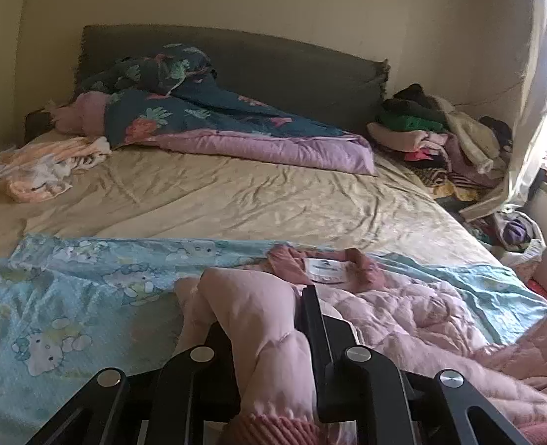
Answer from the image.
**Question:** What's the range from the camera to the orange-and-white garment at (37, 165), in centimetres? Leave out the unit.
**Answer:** 73.4

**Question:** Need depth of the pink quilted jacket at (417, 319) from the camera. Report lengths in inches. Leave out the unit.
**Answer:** 17.2

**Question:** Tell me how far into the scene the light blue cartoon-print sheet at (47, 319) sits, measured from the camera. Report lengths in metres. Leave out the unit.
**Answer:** 0.362

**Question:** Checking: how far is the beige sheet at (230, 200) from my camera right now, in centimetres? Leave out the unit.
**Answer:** 86.8

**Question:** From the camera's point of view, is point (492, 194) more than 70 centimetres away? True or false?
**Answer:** true

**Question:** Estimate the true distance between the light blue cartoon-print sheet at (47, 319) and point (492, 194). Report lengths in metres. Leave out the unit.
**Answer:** 2.160

